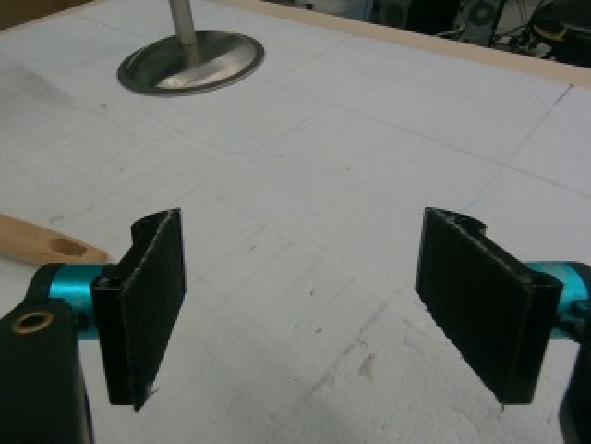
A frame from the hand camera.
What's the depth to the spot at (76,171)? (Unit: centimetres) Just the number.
27.1
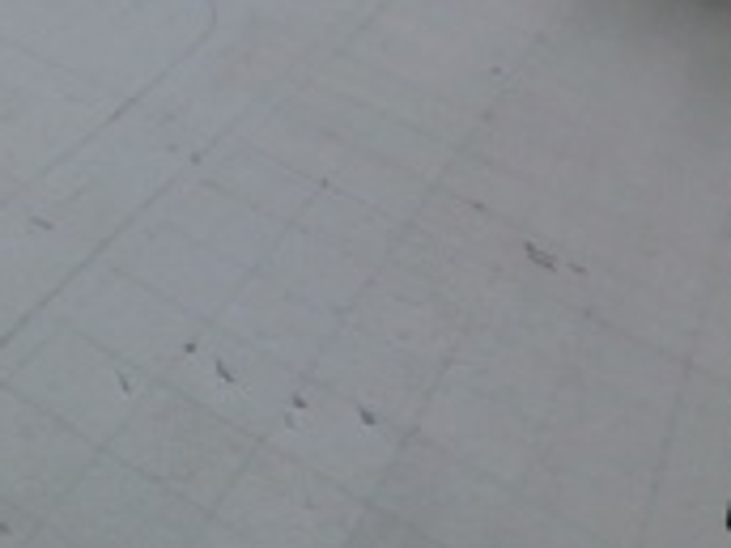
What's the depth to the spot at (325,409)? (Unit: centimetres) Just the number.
18.7
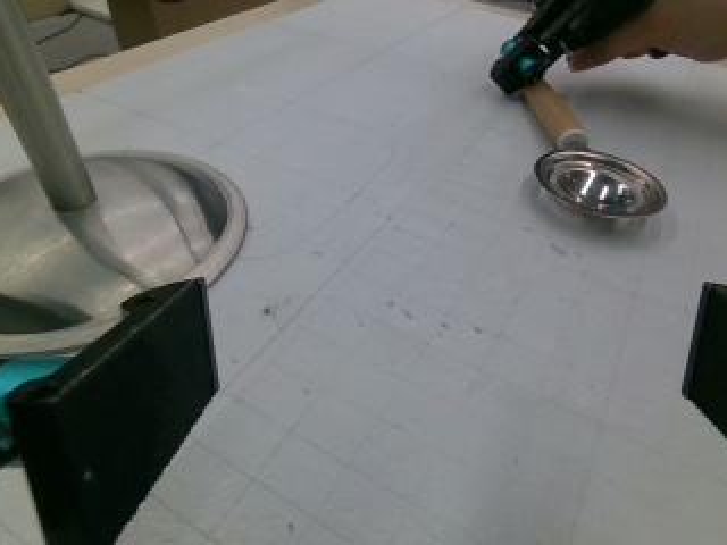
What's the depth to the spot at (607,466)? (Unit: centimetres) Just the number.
16.2
